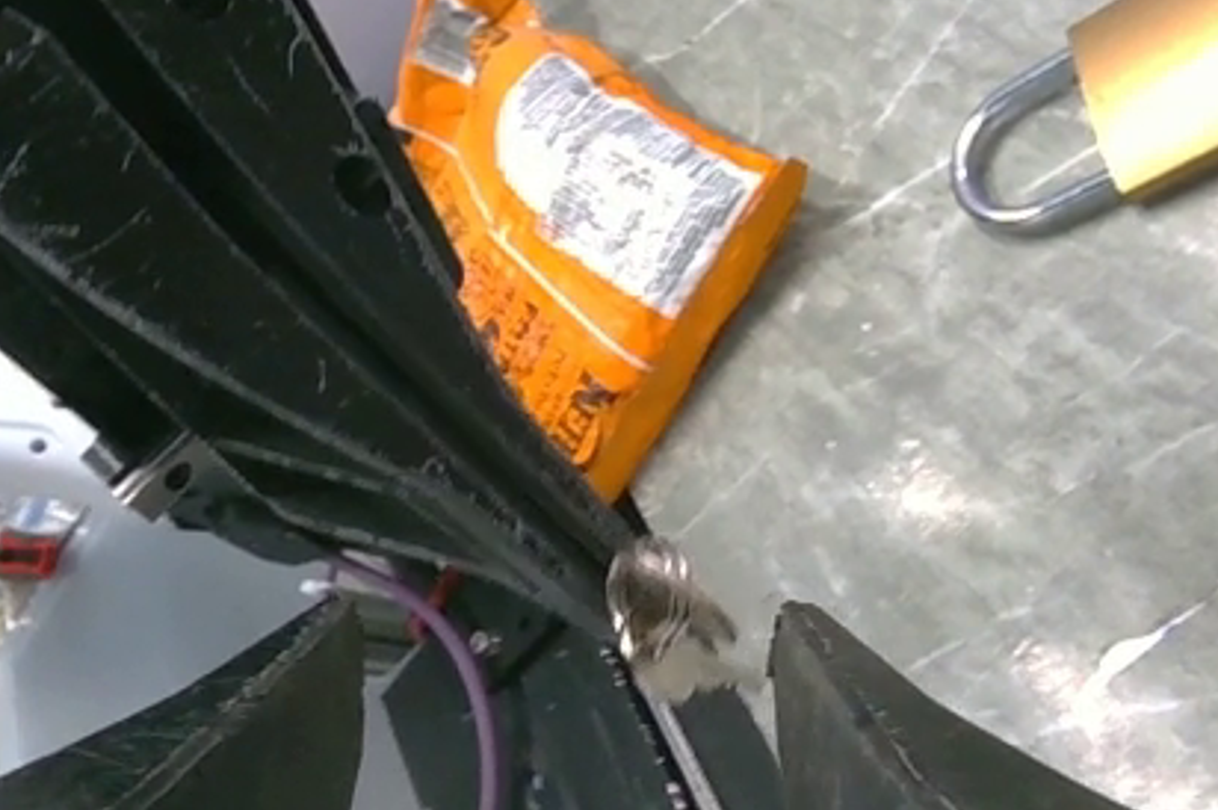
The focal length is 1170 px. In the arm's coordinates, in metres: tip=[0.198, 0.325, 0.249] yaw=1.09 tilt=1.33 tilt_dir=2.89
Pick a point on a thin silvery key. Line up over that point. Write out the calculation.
Thin silvery key: pixel (678, 634)
Spot straight below the gripper: (679, 649)
Offset right in the picture ≈ -0.001 m
Offset up in the picture ≈ 0.002 m
Picture right, in the arm's axes = (cos(yaw), sin(yaw)) = (cos(1.09), sin(1.09)) = (0.462, 0.887)
Picture up, in the arm's axes = (-sin(yaw), cos(yaw)) = (-0.887, 0.462)
Move = offset right * picture right + offset up * picture up = -0.001 * (0.462, 0.887) + 0.002 * (-0.887, 0.462) = (-0.002, 0.000) m
New position = tip + move = (0.198, 0.325) + (-0.002, 0.000) = (0.196, 0.325) m
Length of the move = sqrt((-0.002)^2 + 0.000^2) = 0.002 m
Lined up to begin with (within 0.02 m)? 0.002 < 0.02, so yes
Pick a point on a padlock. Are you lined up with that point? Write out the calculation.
Padlock: pixel (1175, 69)
Spot straight below the gripper: (679, 649)
Offset right in the picture ≈ 0.033 m
Offset up in the picture ≈ 0.200 m
Picture right, in the arm's axes = (cos(yaw), sin(yaw)) = (cos(1.09), sin(1.09)) = (0.462, 0.887)
Picture up, in the arm's axes = (-sin(yaw), cos(yaw)) = (-0.887, 0.462)
Move = offset right * picture right + offset up * picture up = 0.033 * (0.462, 0.887) + 0.200 * (-0.887, 0.462) = (-0.162, 0.122) m
New position = tip + move = (0.198, 0.325) + (-0.162, 0.122) = (0.036, 0.447) m
Length of the move = sqrt((-0.162)^2 + 0.122^2) = 0.203 m
Lined up (within 0.02 m)? 0.203 >= 0.02, so no
